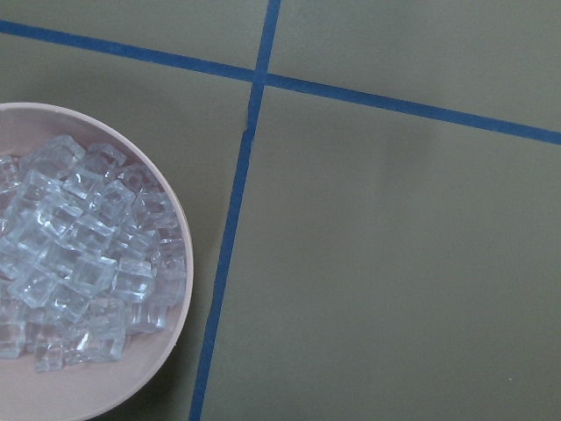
Query: please estimate depth for pixel (x=525, y=239)
Reply in plain English.
Result: In this image, the depth of pixel (x=525, y=239) is roughly 13.7 inches.
Query: What depth would a depth sensor at the camera report for pixel (x=181, y=131)? Reply in plain English.
Result: The camera sees pixel (x=181, y=131) at a depth of 13.3 inches.
Query: How far back from the lens is pixel (x=456, y=27)? Reply in plain English.
Result: From the viewpoint of this photo, pixel (x=456, y=27) is 13.3 inches away.
Query: Pixel (x=100, y=346) vs pixel (x=538, y=176): is the first one farther from the camera?
Result: no
